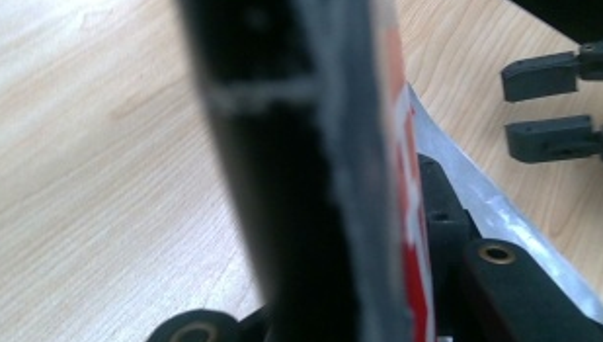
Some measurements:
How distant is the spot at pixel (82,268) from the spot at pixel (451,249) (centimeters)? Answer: 16.3 cm
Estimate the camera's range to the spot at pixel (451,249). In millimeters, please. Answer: 78 mm
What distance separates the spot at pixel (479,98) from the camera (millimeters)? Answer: 275 mm
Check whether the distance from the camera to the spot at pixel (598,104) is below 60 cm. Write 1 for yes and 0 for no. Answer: 1
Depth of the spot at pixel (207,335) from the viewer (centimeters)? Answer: 6.4 cm
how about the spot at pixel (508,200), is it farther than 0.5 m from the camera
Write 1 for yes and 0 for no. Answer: 0
